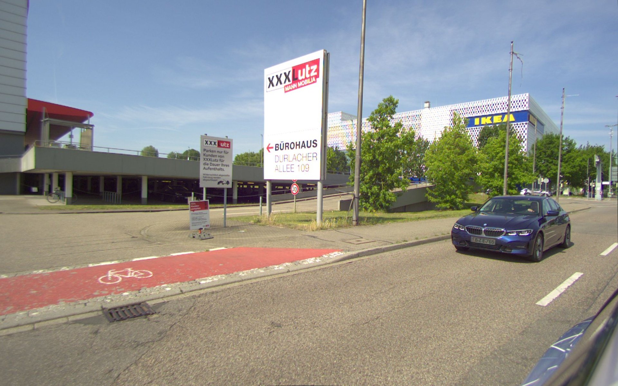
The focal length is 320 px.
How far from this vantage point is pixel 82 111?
3539 cm

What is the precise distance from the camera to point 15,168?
30536mm

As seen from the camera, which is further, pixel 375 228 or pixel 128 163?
pixel 128 163

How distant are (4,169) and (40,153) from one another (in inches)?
667

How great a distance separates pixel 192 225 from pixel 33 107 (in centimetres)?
3497

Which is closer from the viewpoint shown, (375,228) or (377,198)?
(375,228)

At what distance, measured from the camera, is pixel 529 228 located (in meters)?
6.94

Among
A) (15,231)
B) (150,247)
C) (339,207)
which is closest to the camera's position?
(150,247)

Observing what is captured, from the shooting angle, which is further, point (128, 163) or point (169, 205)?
point (169, 205)

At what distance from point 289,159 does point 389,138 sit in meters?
8.64

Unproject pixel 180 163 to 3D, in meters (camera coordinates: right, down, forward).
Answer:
(-9.53, -1.89, 24.47)

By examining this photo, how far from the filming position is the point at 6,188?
31.8 m

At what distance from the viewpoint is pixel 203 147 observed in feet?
35.5

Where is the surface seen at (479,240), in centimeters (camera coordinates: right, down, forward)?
(411, 116, 750)

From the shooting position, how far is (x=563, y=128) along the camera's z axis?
1286 inches

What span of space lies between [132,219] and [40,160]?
30.2ft

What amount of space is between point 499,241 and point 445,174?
2273cm

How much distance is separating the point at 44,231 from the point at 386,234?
10782 mm

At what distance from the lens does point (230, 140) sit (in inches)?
452

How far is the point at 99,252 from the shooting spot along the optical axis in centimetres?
735

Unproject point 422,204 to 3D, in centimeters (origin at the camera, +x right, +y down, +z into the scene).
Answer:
(1114, 136, 3028)

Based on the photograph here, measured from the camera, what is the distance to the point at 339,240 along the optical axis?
869 centimetres

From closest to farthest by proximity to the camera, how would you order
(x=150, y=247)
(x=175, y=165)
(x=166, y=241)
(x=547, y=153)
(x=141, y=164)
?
(x=150, y=247)
(x=166, y=241)
(x=141, y=164)
(x=175, y=165)
(x=547, y=153)
